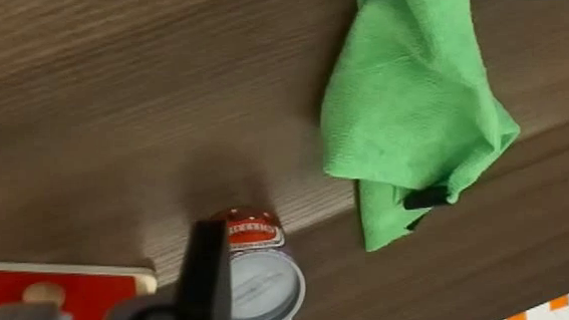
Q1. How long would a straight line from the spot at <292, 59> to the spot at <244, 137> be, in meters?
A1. Approximately 0.061 meters.

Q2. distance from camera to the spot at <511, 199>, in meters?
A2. Approximately 0.557 meters.

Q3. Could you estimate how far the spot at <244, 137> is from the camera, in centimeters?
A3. Approximately 48.6 centimeters.

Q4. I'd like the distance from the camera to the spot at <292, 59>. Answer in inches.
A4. Approximately 18.4 inches.

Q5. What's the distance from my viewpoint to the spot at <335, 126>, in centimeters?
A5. Approximately 46.0 centimeters.

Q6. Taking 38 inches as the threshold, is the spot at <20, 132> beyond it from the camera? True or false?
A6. False.

